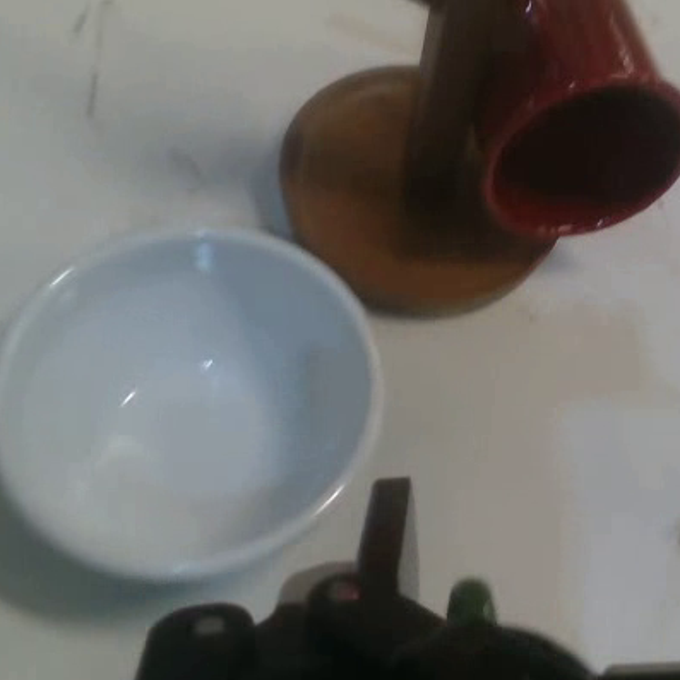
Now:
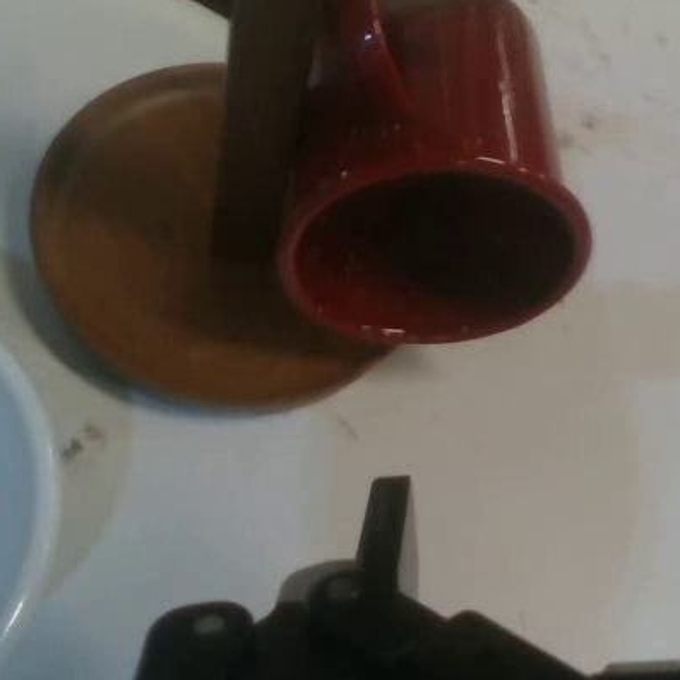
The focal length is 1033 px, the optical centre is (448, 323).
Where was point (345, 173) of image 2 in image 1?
[531, 102]
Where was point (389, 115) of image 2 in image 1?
[551, 58]
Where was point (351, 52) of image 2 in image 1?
[522, 17]
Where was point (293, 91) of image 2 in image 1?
[478, 56]
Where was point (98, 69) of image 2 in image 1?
[288, 87]
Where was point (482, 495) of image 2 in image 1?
[635, 345]
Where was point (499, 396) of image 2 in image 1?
[631, 275]
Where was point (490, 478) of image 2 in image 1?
[639, 333]
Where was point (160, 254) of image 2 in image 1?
[371, 207]
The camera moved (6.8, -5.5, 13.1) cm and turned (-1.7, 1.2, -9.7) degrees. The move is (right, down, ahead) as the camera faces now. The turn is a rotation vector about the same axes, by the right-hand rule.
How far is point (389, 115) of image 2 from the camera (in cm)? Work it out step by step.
Same point in image 1: (551, 58)
Lens distortion: small
With the camera's turn undone = (551, 58) rotated by (1.7, -1.2, 9.7) degrees = (576, 45)
Shift in x = 576 - 389 = 187 px
Pixels from centre = 576 - 448 = 128 px
Depth = (focal length * move right - pixels from centre * move ahead) / shift = (1033 * 6.8 - 128 * 13.1) / 187 = (7024.4 - 1676.8) / 187 = 5347.6 / 187 = 28.6 cm
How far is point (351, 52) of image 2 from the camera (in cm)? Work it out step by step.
Same point in image 1: (522, 17)
Lens distortion: small
With the camera's turn undone = (522, 17) rotated by (1.7, -1.2, 9.7) degrees = (554, -1)
Shift in x = 554 - 351 = 203 px
Pixels from centre = 554 - 448 = 106 px
Depth = (focal length * move right - pixels from centre * move ahead) / shift = (1033 * 6.8 - 106 * 13.1) / 203 = (7024.4 - 1388.6) / 203 = 5635.8 / 203 = 27.8 cm
